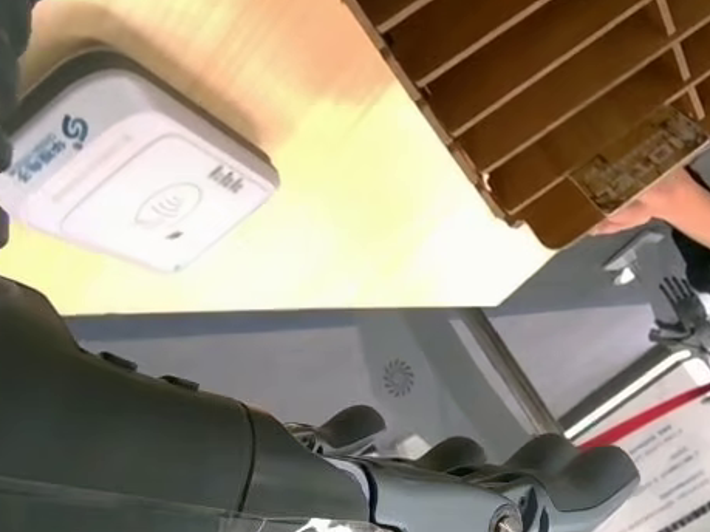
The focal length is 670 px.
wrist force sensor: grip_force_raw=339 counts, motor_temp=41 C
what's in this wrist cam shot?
A tilted view of a white device with a contactless symbol on a light wood tabletop, a brown slotted rack held by someone's hand, and dark robot hand parts in the foreground.

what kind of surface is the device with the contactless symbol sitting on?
a light wood tabletop

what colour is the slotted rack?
brown

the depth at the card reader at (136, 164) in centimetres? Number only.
30.9

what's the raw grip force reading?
The raw grip force reading is 339 counts.

